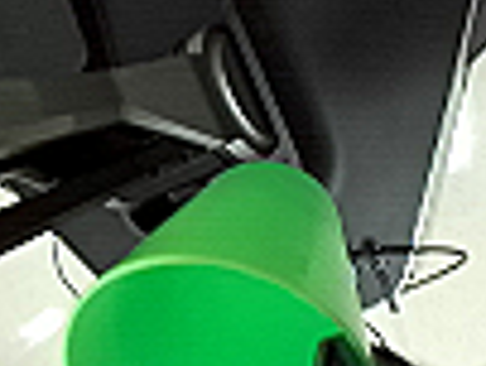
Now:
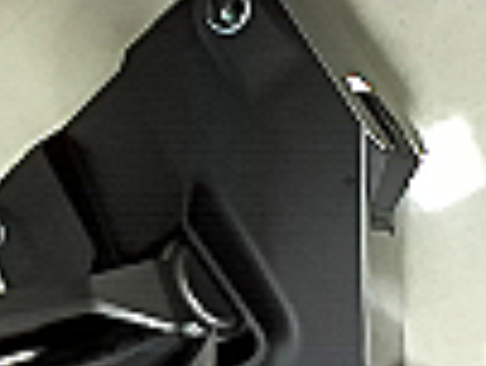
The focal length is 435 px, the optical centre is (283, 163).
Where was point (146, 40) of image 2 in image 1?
out of view
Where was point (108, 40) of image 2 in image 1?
out of view
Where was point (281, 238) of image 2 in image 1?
[347, 48]
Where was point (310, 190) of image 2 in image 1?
out of view
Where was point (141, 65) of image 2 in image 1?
out of view
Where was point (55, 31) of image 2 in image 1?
out of view
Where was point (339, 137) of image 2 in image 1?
out of view
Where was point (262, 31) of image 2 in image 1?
out of view
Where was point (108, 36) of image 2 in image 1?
out of view
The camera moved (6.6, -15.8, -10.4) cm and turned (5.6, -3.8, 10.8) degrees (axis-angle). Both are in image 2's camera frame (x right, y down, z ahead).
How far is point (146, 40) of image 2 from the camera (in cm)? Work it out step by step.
Same point in image 1: out of view, so can't triangulate
Estimated depth ~ 52.9 cm
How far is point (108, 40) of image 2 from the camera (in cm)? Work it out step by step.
Same point in image 1: out of view, so can't triangulate
Estimated depth ~ 86.2 cm
